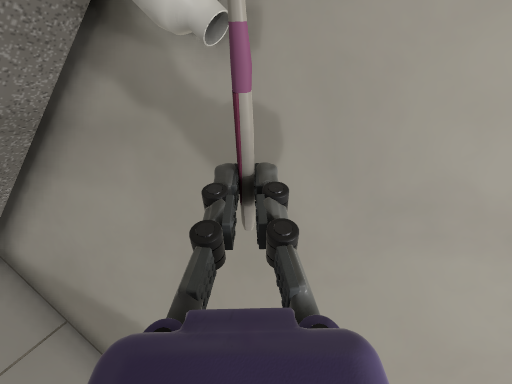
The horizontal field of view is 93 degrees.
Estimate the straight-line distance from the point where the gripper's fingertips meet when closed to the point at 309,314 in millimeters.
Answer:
72

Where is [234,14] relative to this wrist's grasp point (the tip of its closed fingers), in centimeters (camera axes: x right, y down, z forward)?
(-0.3, -6.3, -4.2)

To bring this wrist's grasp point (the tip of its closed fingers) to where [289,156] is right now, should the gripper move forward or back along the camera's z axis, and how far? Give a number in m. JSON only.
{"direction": "forward", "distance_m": 0.116}

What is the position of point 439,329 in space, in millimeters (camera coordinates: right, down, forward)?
(195, 146, 257)

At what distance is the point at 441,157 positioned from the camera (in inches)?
8.37

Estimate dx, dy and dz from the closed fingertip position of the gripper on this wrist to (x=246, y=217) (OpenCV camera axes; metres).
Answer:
(0.000, 0.016, 0.013)

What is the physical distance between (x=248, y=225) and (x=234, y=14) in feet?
0.340

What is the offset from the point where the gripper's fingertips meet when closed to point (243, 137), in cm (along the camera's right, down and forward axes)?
(-0.1, -2.5, -1.6)

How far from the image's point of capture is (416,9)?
18.9 centimetres

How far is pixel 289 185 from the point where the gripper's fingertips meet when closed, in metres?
0.131

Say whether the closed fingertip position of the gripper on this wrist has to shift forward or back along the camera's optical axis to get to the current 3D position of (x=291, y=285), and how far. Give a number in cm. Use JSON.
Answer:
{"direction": "back", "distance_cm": 5.4}

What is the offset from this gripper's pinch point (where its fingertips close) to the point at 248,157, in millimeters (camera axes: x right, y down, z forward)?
(1, -16, -9)

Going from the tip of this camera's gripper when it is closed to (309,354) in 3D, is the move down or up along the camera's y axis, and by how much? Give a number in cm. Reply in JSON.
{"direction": "down", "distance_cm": 3.5}

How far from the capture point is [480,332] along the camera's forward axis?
0.810ft

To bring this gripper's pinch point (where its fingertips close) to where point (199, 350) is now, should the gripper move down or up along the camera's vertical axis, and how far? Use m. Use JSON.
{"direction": "down", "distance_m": 0.035}

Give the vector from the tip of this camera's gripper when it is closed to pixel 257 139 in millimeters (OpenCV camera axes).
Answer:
(7, -53, 120)

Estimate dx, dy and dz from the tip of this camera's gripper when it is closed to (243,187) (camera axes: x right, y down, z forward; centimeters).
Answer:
(-0.2, -0.1, 0.1)

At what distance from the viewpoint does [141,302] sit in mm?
365
